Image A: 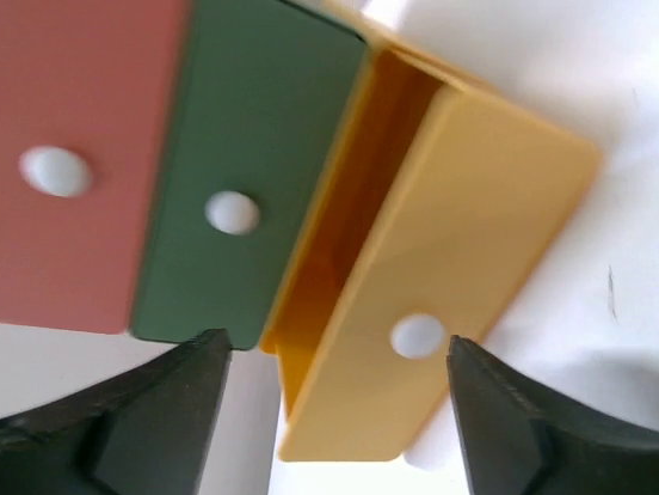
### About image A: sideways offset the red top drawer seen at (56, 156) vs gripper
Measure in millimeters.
left by 121

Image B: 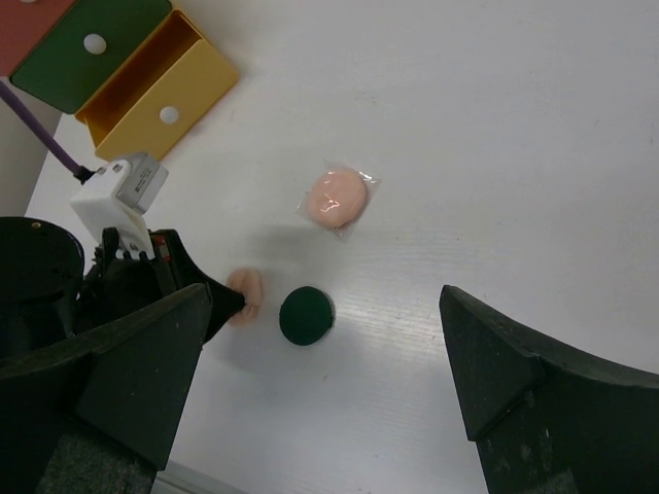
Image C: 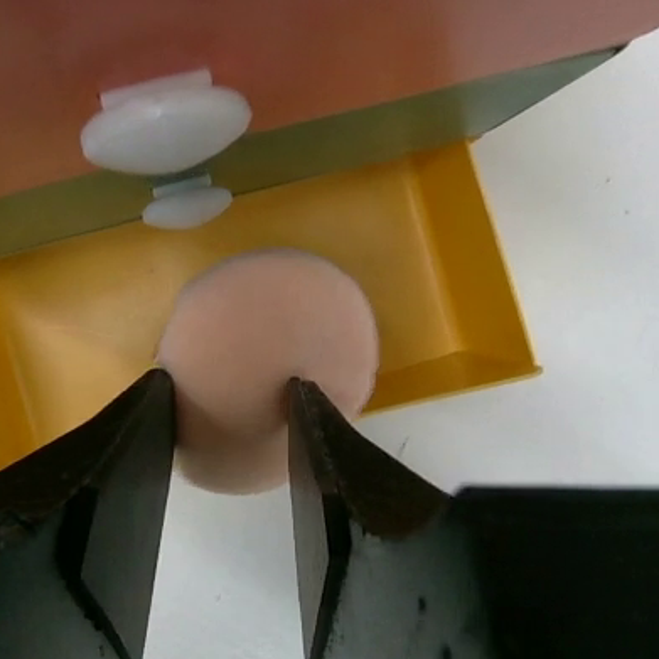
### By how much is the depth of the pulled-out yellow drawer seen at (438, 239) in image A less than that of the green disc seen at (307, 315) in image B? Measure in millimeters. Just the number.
182

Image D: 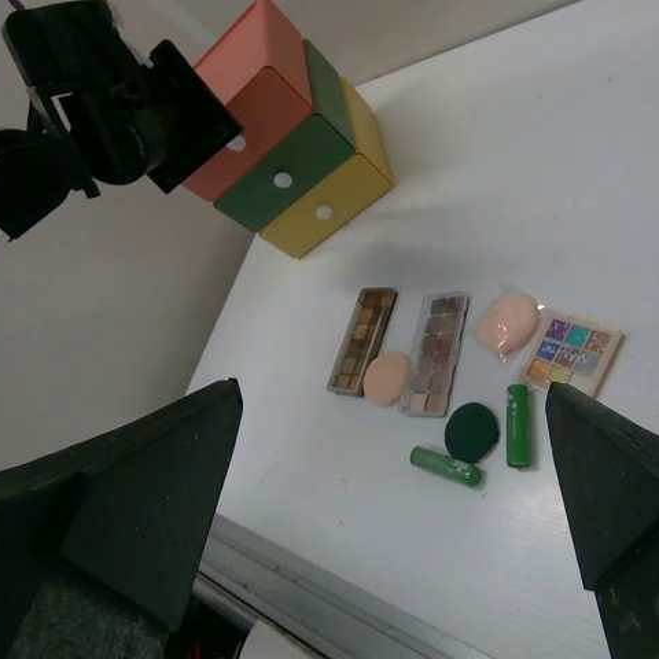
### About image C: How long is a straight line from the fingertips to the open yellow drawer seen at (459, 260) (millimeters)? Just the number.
137

